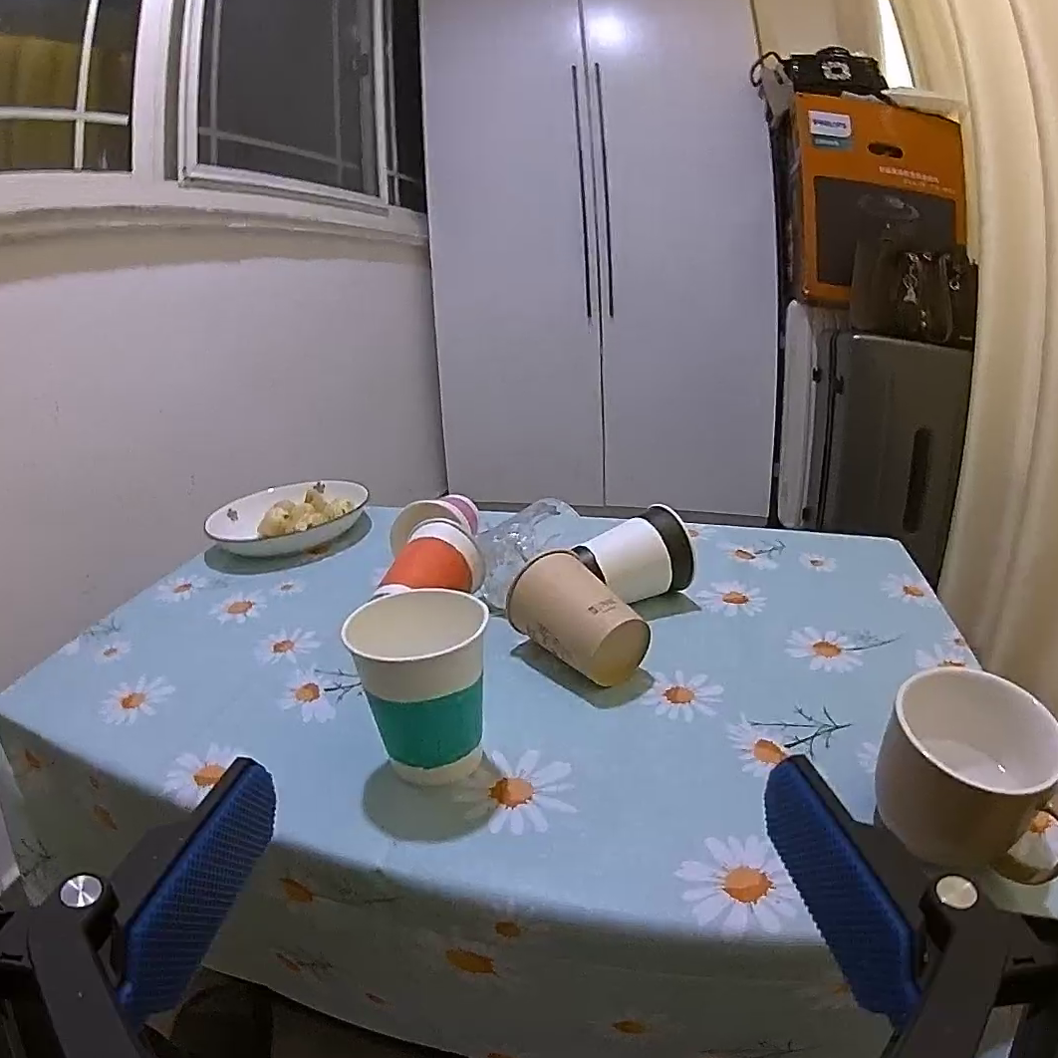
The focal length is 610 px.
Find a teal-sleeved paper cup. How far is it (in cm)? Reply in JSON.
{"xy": [420, 670], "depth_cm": 28.2}
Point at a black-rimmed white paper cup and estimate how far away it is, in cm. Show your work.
Location: (642, 558)
Edge pixels: (620, 523), (659, 594)
Size in the image = √((659 − 620)² + (594 − 523)²) = 81 px
Actual size ≈ 6.5 cm
Depth = focal length × actual size / size in the image = 610 × 6.5 / 81 = 49.0 cm
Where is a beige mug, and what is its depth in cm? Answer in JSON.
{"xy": [973, 755], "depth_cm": 26.1}
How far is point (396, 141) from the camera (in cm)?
140.2
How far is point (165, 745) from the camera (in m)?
0.357
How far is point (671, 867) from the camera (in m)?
0.264
